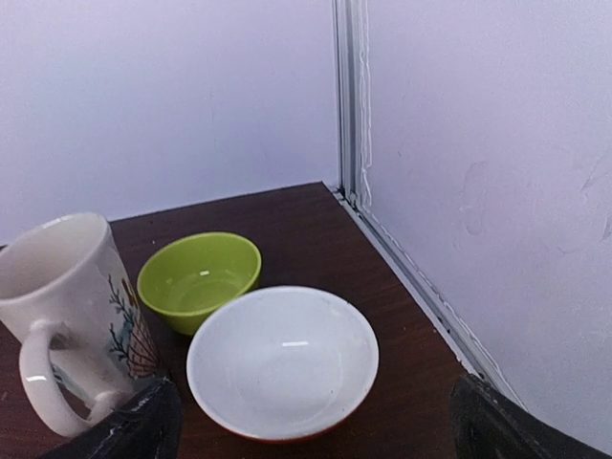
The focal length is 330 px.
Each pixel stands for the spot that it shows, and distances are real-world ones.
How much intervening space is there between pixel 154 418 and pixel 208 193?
0.46m

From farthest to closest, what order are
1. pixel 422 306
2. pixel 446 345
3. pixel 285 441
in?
pixel 422 306 > pixel 446 345 > pixel 285 441

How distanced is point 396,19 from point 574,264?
0.33 metres

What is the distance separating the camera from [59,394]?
9.5 cm

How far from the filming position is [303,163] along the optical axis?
0.53m

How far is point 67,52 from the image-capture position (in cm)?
34.0

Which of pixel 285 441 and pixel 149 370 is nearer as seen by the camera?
pixel 285 441

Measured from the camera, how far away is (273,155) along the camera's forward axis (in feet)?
1.66

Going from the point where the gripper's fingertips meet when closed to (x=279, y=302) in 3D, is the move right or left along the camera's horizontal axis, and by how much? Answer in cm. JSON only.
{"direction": "left", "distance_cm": 2.4}

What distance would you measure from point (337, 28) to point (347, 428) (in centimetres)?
50.9

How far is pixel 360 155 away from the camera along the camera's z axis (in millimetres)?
518

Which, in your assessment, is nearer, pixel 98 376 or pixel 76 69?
pixel 98 376

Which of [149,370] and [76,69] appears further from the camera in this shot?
[76,69]

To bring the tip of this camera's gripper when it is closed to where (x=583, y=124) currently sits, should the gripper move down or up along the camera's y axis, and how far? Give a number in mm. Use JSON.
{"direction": "up", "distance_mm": 119}

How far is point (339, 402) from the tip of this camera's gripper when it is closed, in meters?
0.09

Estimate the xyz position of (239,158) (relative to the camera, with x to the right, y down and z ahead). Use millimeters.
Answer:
(-111, -107, 494)

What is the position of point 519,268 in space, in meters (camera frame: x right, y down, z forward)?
(0.171, 0.034, 0.227)

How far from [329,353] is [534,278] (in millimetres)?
169

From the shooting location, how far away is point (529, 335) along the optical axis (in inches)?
8.46

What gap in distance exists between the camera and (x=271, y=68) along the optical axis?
0.45 meters

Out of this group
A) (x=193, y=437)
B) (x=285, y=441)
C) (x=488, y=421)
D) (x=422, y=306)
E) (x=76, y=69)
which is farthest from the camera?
(x=76, y=69)

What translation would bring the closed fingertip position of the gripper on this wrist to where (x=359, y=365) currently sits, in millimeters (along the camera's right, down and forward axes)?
(28, 31, 94)

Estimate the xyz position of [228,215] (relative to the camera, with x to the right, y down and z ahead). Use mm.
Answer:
(-118, -16, 457)

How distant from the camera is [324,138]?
1.700 ft

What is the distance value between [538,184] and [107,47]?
21.32 inches

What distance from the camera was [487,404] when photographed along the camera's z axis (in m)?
0.07

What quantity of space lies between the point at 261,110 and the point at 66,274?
402mm
